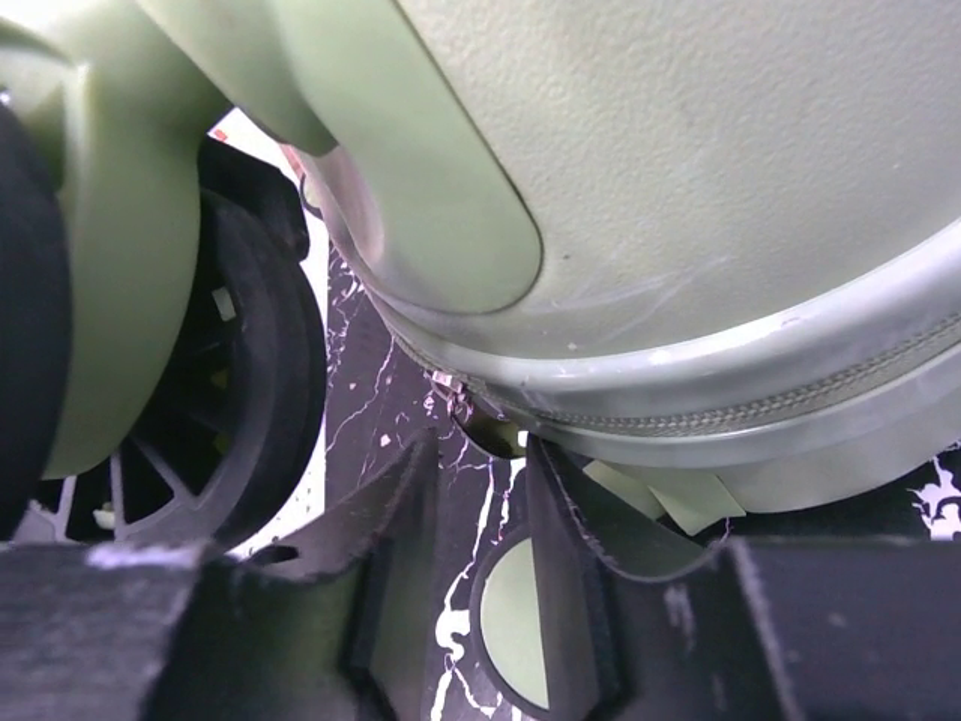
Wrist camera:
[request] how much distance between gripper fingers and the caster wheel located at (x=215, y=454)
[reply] 79 millimeters
